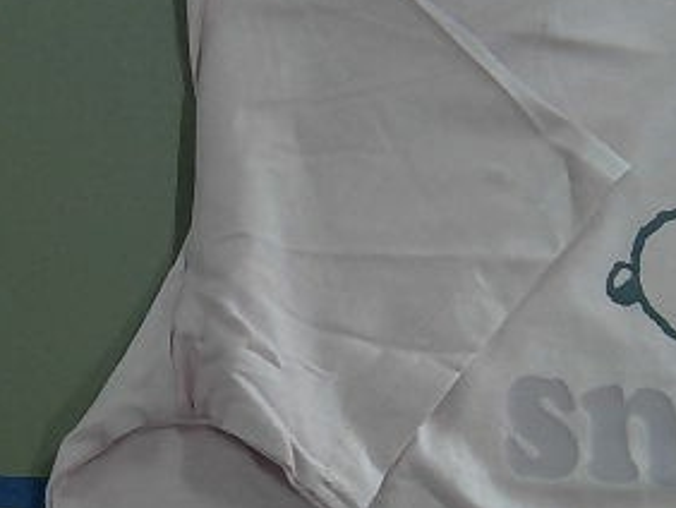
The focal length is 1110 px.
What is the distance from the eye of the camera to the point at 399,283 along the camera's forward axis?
37.8 cm

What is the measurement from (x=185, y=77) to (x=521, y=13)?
132 mm

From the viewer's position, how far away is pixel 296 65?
15.69 inches

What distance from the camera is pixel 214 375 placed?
34.6cm

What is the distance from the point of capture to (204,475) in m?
0.34

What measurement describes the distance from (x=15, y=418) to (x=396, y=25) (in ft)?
0.65

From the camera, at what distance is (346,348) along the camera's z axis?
1.193 ft

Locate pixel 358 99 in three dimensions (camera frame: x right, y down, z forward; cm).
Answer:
(0.7, -5.4, 40.1)

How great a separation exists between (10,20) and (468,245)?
17.3 cm

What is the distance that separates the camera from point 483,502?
0.36 m

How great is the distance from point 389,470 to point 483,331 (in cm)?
6.0

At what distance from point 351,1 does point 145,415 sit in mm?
173

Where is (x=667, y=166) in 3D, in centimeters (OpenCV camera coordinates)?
(12.0, -3.1, 42.6)

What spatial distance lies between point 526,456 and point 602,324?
0.06 metres

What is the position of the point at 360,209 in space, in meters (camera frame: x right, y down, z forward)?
(0.008, -0.015, 0.384)

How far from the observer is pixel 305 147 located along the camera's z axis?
38.7 centimetres

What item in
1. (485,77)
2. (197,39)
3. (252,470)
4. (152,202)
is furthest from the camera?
(485,77)

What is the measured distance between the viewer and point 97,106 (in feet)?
1.22

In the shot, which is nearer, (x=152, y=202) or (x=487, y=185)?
(x=152, y=202)

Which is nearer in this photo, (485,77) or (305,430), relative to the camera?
(305,430)

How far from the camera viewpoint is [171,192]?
14.55 inches

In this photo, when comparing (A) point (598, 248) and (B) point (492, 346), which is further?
(A) point (598, 248)

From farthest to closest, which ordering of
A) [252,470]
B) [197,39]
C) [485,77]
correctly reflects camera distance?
[485,77], [197,39], [252,470]
